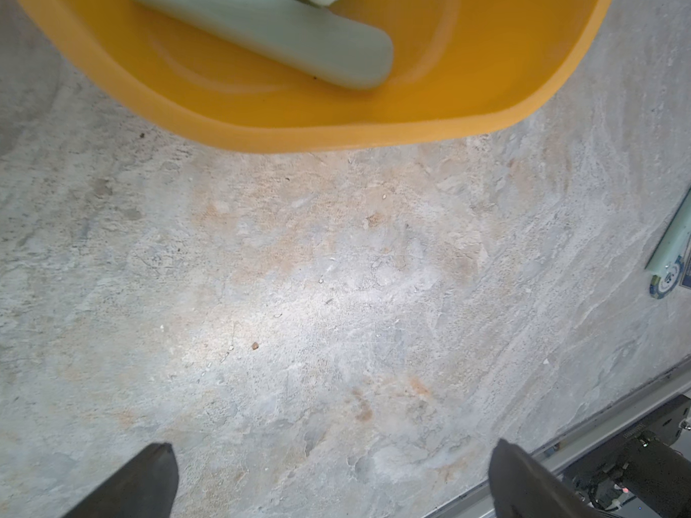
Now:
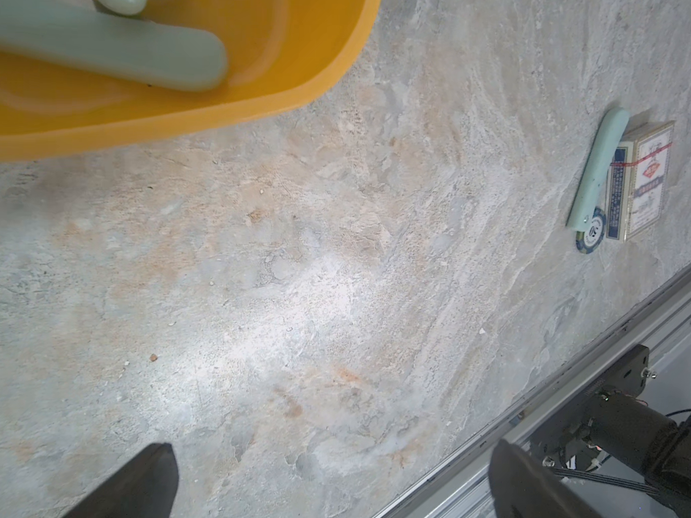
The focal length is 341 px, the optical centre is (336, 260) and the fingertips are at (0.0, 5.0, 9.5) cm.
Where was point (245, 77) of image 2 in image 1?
[401, 81]
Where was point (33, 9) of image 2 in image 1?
out of view
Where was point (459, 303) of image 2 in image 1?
[532, 331]
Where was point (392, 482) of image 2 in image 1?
[433, 495]
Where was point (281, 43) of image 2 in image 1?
[442, 51]
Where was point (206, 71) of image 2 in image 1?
[371, 71]
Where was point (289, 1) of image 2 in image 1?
[459, 6]
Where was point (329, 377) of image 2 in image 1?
[402, 387]
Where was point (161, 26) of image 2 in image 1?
[341, 19]
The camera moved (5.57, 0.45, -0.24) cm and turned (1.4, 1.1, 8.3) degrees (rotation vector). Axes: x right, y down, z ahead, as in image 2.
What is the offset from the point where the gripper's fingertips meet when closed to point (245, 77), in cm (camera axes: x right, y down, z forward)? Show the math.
Match in image 1: (401, 81)
Lens distortion: small
Without the rotation = (401, 81) rotated by (-1.4, -1.1, -8.3) degrees = (368, 85)
Parallax in x = 368 - 245 = 123 px
Pixels from centre = 368 - 336 = 32 px
Depth = (focal length · move right - pixels from centre · move ahead) / parallax = (341 · 5.57 - 32 · (-0.24)) / 123 = (1899.37 - (-7.68)) / 123 = 1907.05 / 123 = 15.5 cm
Right of the camera ≈ -4.1 cm
Down from the camera ≈ -7.8 cm
From the fingertips = (right, down, depth) - fingertips = (-4.1, -7.8, 15.5) - (0.0, 5.0, 9.5) = (-4.1, -12.8, 6.0) cm
Would closing now pinch that exact spot? no
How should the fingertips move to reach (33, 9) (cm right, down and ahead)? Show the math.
Match in image 1: out of view, so can't triangulate
Estimated depth ≈ 11.8 cm
Right of the camera ≈ -10.5 cm
Down from the camera ≈ -8.2 cm
From the fingertips = (right, down, depth) - fingertips = (-10.5, -8.2, 11.8) - (0.0, 5.0, 9.5) = (-10.5, -13.2, 2.3) cm
Would closing now pinch that exact spot? no
